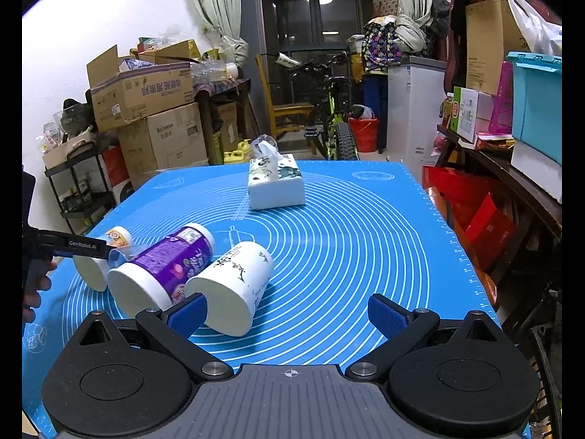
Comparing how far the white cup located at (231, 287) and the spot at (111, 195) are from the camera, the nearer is the white cup located at (231, 287).
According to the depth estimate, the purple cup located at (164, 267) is 216 mm from the camera.
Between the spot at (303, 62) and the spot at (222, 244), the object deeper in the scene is the spot at (303, 62).
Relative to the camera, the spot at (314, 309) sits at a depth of 241 mm.
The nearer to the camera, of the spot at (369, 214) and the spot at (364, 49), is the spot at (369, 214).
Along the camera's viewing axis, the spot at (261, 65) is 1638 mm out.
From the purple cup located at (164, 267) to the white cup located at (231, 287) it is 79 mm.
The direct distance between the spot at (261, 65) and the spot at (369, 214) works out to 1859 mm.
